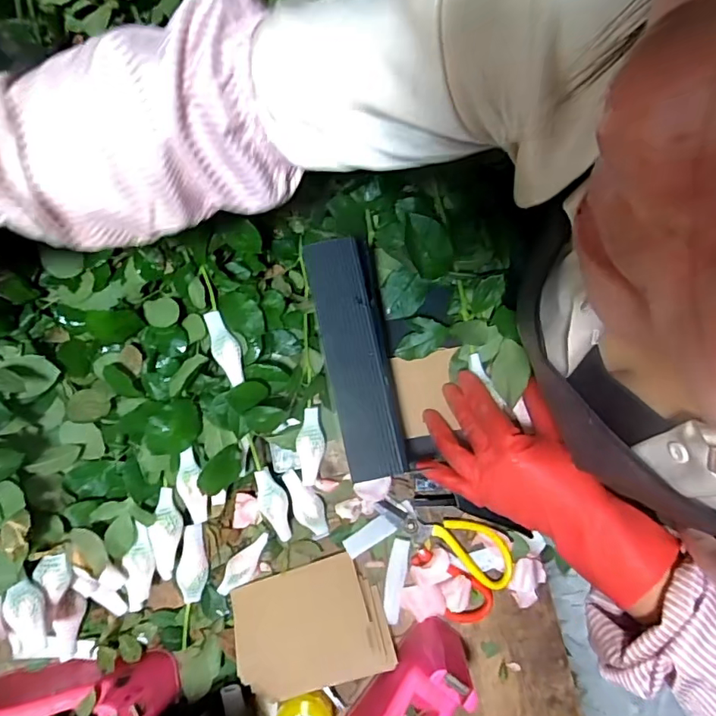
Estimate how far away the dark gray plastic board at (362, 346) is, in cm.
43.5
